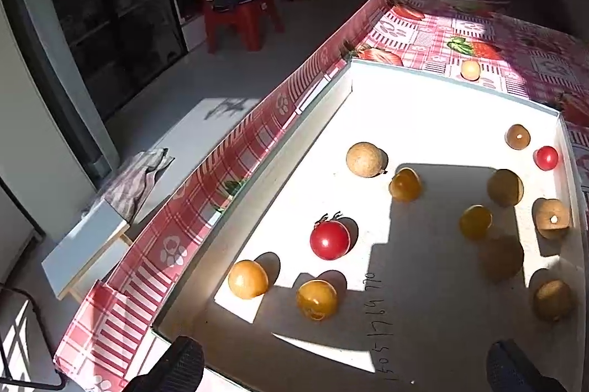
Along the camera's viewing axis, the brown round fruit seen at 504,186 is 21.1 cm out.
The bright red tomato seen at 329,239 measures 2.3 cm across.
The bright red tomato seen at 329,239 has a depth from the camera of 18.8 cm.
